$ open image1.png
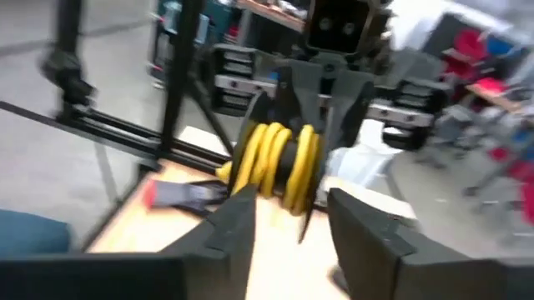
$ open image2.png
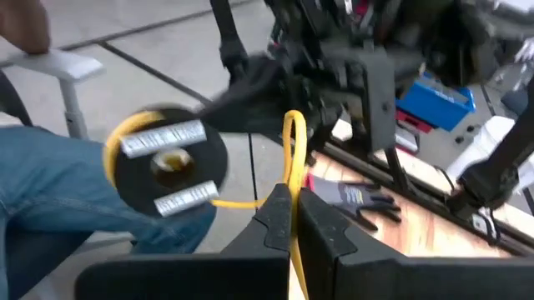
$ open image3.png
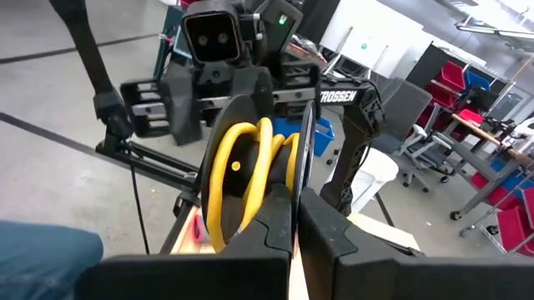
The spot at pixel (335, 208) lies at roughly 0.695m from the camera.
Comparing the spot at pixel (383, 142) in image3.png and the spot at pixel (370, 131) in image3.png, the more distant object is the spot at pixel (383, 142) in image3.png.
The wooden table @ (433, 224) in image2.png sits 0.600m from the camera.
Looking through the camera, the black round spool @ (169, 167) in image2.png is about 0.167m away.
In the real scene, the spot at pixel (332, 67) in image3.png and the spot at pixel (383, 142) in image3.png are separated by 2.546m, point to point.
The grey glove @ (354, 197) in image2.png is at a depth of 0.577m.
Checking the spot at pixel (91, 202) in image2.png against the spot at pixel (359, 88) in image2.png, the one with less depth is the spot at pixel (359, 88) in image2.png.
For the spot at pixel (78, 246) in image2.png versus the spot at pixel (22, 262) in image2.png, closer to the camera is the spot at pixel (22, 262) in image2.png.
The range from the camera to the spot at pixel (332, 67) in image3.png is 4.866m.
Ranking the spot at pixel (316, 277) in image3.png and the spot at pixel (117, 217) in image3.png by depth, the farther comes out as the spot at pixel (117, 217) in image3.png.
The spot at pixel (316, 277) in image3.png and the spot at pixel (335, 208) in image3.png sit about 0.649m from each other.
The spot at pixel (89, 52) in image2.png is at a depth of 2.009m.
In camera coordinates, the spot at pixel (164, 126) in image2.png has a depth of 0.154m.
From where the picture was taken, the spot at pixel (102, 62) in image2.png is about 1.971m away.
